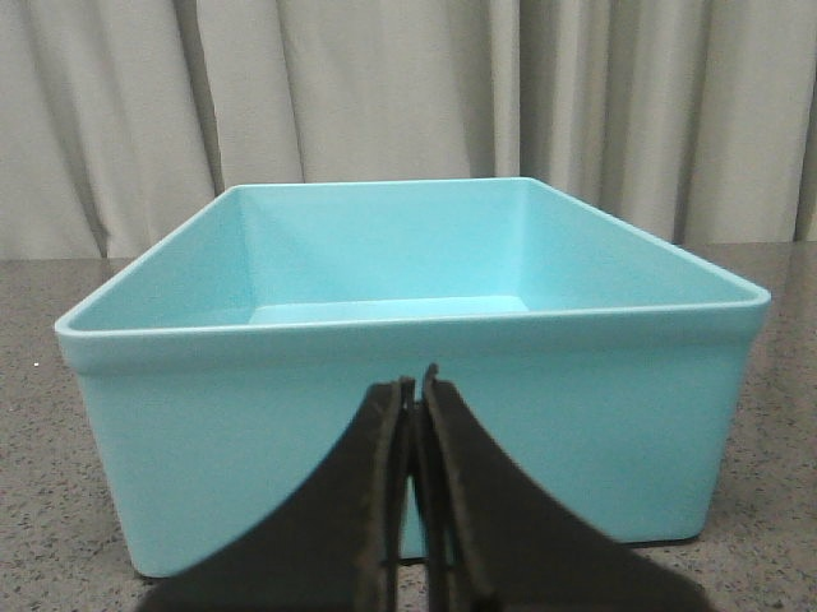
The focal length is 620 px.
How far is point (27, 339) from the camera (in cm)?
46.6
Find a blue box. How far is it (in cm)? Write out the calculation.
Position in the image: (591, 341)
Edge pixels: (82, 389), (751, 341)
Span in pixels = sqrt((751 - 82)^2 + (389 - 341)^2) = 671 px
Actual span: about 21.9 cm
Depth = focal length * actual span / span in pixels = 620 * 21.9 / 671 = 20.2 cm
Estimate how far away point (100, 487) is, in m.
0.29
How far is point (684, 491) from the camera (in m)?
0.23
